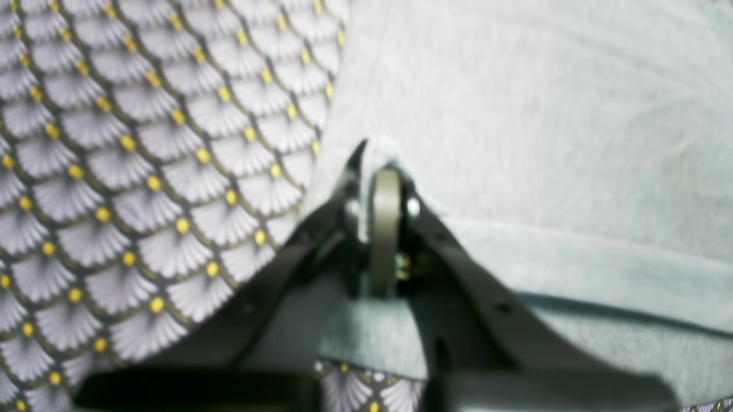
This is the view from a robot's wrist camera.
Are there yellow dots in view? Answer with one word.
Yes
What's the 3D distance the surface at 149,135 to the point seen at 544,114 in cm?
24.5
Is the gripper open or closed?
The gripper looks closed, pinching a bit of fabric.
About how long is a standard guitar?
About one metre
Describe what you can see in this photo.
A black gripper reaches in from the bottom of the view and is pinching a piece of pale grey-blue fabric. The fabric lies partly folded over a surface covered in a repeating fan-shaped pattern with dark outlines and yellow dots.
